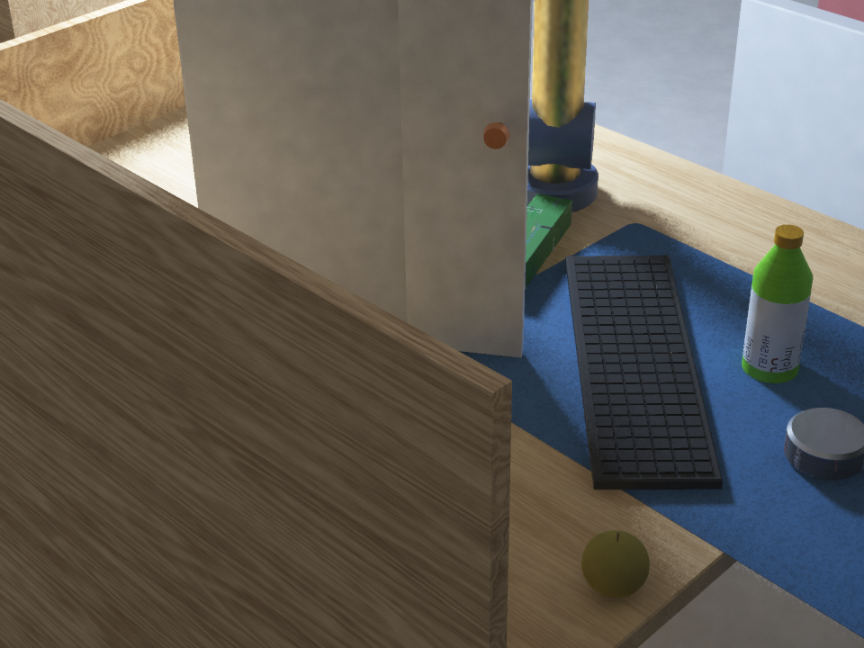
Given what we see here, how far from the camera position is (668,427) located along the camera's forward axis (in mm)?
1543

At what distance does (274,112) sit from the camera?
5.034 feet

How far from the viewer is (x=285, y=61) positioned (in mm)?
1502

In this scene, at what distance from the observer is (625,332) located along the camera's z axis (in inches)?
66.28

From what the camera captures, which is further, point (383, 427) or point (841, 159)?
point (841, 159)

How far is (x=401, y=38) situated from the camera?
1.48m

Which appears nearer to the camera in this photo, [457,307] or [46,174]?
[46,174]

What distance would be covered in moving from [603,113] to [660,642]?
1792 millimetres

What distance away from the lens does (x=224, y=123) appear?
5.057 feet

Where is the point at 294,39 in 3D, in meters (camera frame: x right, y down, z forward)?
(-0.140, -0.291, 1.488)

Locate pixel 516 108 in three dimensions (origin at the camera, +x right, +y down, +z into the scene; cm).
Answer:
(8.6, -22.1, 149.5)

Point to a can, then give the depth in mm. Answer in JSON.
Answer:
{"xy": [825, 444], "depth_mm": 1482}

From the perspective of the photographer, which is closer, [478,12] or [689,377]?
[478,12]

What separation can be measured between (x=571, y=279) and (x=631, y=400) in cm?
25.4

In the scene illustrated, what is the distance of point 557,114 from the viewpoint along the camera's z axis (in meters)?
1.89

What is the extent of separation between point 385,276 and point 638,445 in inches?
13.74

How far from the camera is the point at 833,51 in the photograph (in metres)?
2.97

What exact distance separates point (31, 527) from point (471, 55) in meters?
0.78
